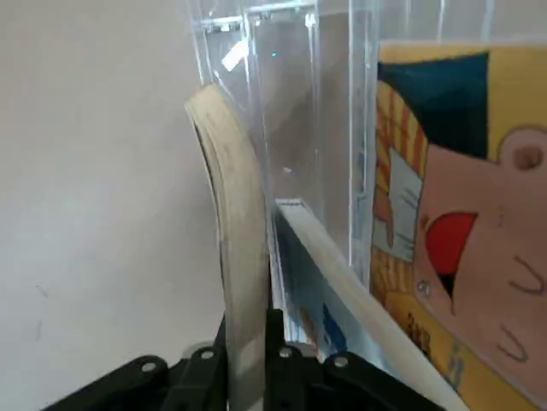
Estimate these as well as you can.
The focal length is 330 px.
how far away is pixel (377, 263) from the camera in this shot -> Maybe 16.0 centimetres.
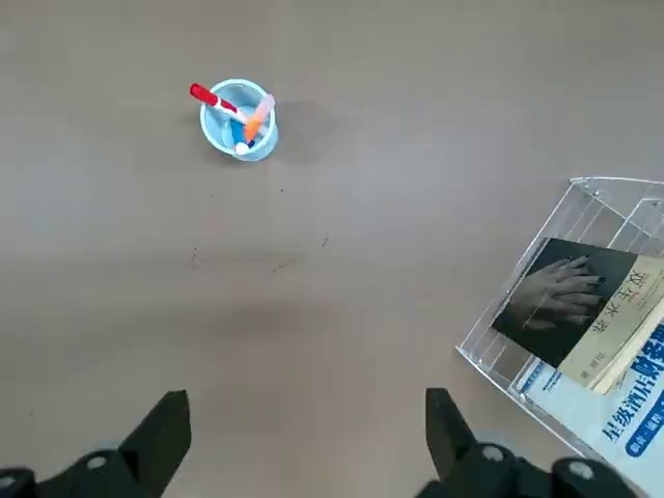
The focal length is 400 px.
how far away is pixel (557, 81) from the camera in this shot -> Maybe 58.8 centimetres.
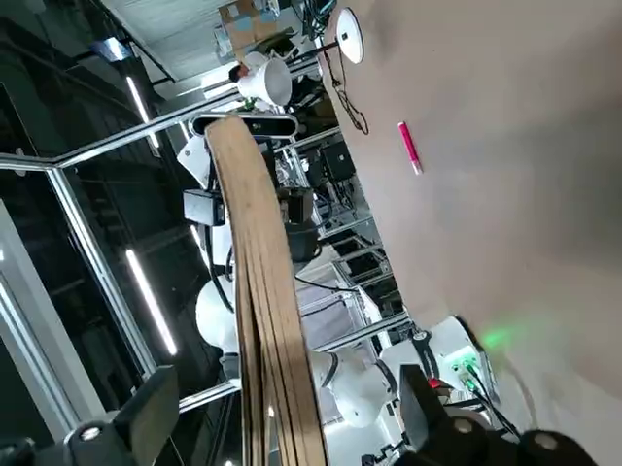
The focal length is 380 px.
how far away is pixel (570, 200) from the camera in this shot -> Maybe 46.2 centimetres.
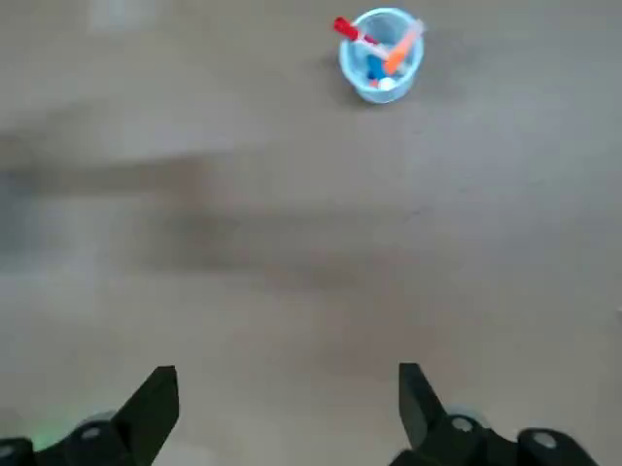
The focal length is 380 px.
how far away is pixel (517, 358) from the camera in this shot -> Maybe 53.6 centimetres.
